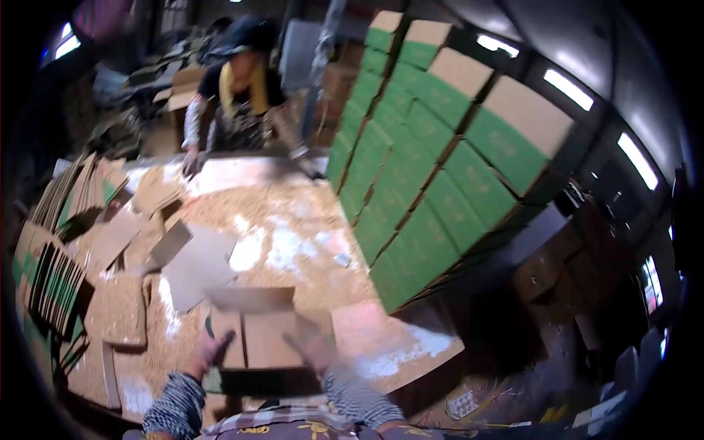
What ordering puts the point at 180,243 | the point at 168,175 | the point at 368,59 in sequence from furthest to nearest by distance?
the point at 168,175 > the point at 368,59 > the point at 180,243

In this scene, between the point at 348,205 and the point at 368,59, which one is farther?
the point at 348,205

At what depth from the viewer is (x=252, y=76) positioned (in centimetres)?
76.8

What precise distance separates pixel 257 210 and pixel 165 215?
16.08 inches

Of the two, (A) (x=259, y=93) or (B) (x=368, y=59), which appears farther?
(A) (x=259, y=93)

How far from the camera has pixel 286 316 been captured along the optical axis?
55.4cm

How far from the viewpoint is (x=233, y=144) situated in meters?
1.067

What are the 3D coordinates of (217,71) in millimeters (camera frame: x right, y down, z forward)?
(-568, -650, 699)

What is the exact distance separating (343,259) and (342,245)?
64 mm

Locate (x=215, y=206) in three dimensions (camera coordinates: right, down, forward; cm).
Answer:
(-55.1, -5.6, 82.2)

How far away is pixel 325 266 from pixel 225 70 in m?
0.933

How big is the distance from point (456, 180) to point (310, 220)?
64.6 centimetres

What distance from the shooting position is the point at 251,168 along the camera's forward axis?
3.390 ft

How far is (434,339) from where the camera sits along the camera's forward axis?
724mm

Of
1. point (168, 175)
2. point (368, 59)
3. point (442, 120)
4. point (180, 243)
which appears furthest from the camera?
point (168, 175)

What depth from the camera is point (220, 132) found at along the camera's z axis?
100.3cm

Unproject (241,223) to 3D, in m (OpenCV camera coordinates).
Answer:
(-0.418, 0.012, 0.819)

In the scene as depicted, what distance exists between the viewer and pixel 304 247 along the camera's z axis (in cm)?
84.9

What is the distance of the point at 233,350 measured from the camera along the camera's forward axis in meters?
0.427

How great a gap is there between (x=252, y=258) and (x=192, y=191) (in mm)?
452

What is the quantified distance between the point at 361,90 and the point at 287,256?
0.715m

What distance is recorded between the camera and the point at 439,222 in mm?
503

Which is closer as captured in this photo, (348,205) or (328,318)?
(328,318)
